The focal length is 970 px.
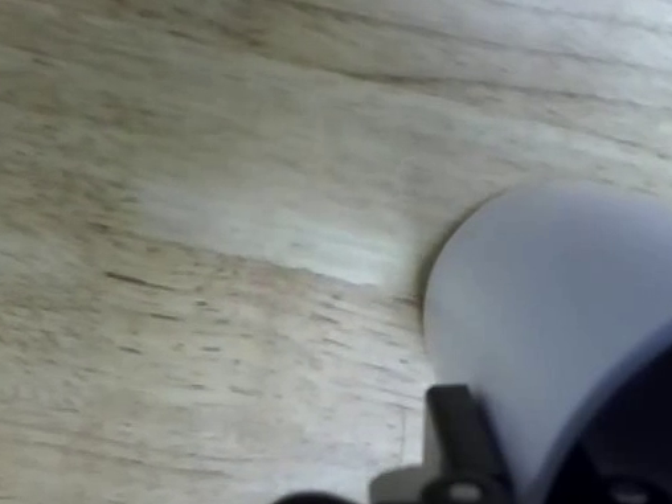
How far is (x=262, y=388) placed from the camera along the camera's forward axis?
26.0cm

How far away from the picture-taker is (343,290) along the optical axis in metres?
0.257

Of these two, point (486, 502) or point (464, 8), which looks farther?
point (464, 8)

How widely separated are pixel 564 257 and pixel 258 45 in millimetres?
109

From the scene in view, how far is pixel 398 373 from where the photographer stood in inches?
10.28

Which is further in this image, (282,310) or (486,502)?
(282,310)

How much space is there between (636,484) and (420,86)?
143 millimetres

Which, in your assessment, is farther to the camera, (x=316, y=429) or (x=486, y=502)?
(x=316, y=429)

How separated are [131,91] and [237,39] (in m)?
0.030

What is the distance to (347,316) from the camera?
258mm

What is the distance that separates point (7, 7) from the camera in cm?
24.3

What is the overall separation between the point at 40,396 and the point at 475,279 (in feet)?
0.409

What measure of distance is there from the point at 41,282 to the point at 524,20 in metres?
0.140

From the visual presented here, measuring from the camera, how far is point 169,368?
0.258m

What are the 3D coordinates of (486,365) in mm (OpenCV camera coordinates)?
(27, 20, 171)

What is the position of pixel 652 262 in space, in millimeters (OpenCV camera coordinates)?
(46, 2, 144)

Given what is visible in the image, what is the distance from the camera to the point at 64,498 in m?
0.262

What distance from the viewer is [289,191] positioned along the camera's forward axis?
253 mm

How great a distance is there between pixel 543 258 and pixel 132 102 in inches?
4.64

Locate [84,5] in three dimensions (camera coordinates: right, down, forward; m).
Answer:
(-0.062, -0.060, 0.244)

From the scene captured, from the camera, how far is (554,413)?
0.134 metres
